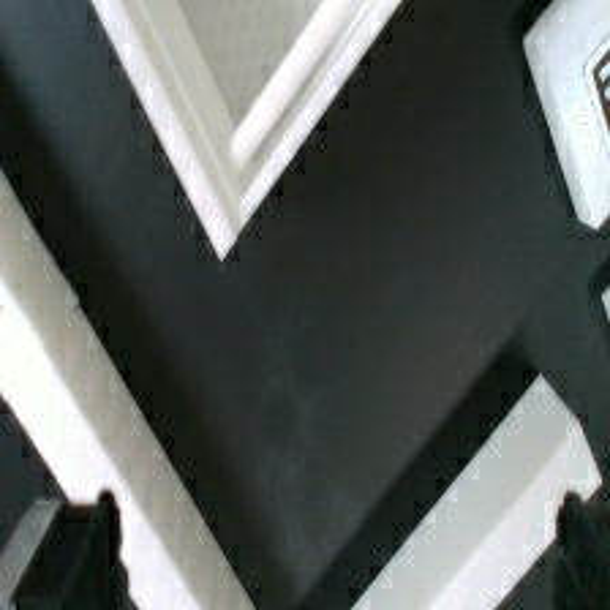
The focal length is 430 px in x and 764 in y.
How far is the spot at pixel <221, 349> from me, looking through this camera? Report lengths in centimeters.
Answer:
19.8
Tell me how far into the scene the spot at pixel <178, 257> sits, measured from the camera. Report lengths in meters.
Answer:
0.190
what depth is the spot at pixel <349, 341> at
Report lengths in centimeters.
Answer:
20.0
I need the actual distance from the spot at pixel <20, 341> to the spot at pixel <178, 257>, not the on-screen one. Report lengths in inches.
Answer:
2.4
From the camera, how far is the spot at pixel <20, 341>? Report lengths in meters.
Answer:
0.164
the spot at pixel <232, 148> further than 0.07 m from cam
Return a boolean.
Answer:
true
